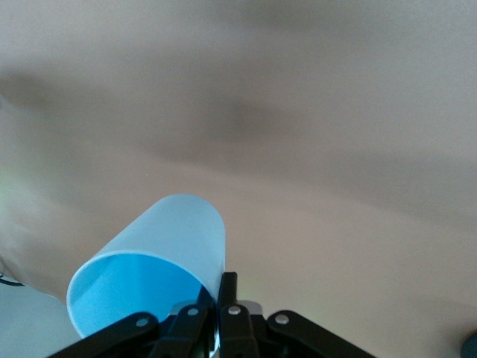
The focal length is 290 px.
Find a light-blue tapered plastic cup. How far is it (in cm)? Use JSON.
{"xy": [154, 268], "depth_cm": 20.6}
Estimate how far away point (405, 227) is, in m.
0.33
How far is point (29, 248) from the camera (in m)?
0.75
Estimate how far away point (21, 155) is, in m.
0.51
